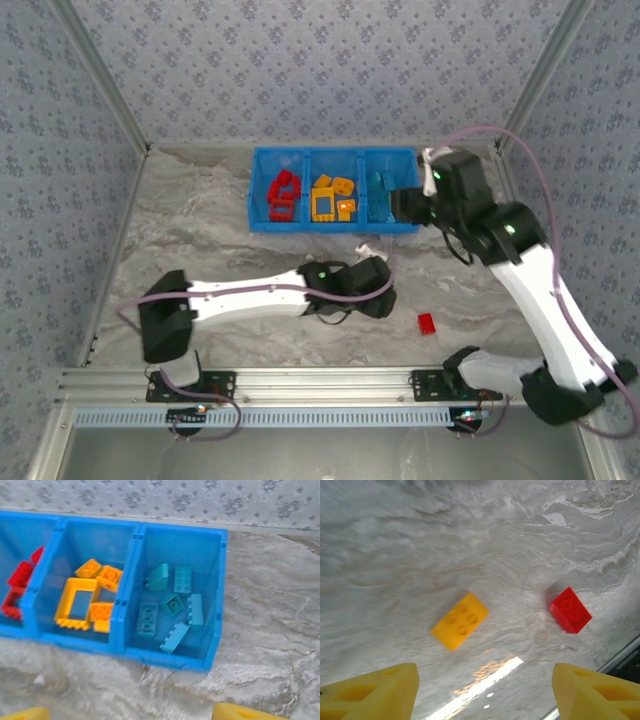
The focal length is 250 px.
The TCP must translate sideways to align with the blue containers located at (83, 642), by 0.076 meters left.
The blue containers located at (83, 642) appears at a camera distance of 0.418 meters.
